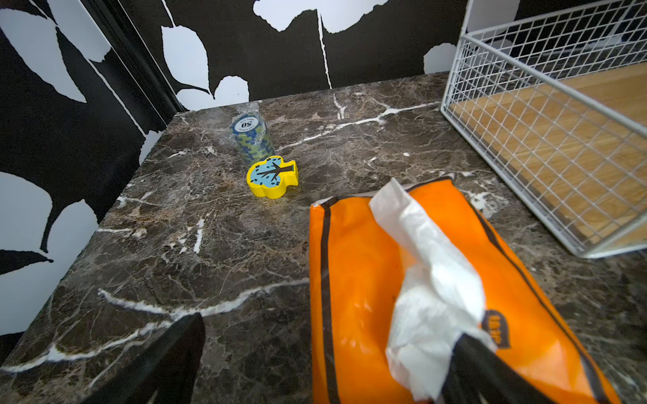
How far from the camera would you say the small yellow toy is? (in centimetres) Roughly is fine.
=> The depth is 24 cm.
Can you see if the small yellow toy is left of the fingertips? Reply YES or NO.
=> YES.
